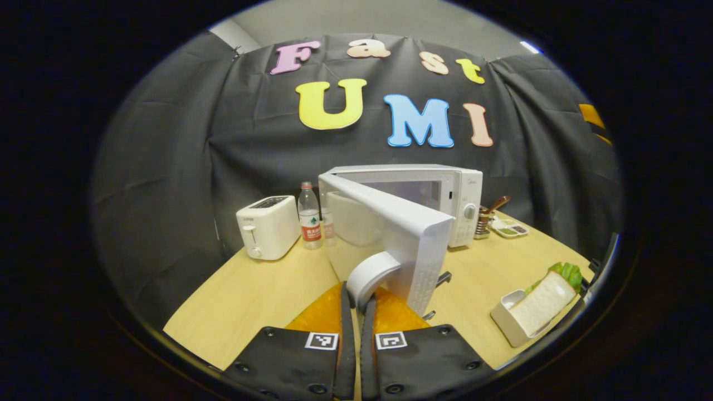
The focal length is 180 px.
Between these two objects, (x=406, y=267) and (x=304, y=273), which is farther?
(x=304, y=273)

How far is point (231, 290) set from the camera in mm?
323

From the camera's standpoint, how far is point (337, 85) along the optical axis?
2.321 feet

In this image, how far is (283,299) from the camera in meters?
0.324

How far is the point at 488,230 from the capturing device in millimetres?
527

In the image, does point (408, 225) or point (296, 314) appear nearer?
point (408, 225)

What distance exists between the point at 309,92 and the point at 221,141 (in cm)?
54.0

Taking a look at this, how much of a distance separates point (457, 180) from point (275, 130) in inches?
30.98

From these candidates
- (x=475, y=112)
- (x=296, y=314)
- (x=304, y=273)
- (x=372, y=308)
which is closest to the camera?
(x=372, y=308)

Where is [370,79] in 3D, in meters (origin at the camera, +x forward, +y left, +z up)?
(0.708, -0.074, 0.720)

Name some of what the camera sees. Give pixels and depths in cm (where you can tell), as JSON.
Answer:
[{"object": "white microwave", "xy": [446, 194], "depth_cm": 45.7}, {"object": "water bottle", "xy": [309, 214]}, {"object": "divided condiment plate", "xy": [509, 228]}, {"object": "white toaster", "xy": [267, 225], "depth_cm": 45.9}, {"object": "metal utensil holder", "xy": [486, 219], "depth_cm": 51.3}]

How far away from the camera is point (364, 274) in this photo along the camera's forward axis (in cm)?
11.7

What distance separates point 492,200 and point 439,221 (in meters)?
1.074

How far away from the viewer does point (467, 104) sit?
0.748 metres

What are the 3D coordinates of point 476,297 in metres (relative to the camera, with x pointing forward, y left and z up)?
(0.275, -0.268, -0.240)

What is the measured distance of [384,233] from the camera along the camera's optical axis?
0.133 m

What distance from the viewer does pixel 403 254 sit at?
0.113 metres

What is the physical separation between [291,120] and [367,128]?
367 millimetres
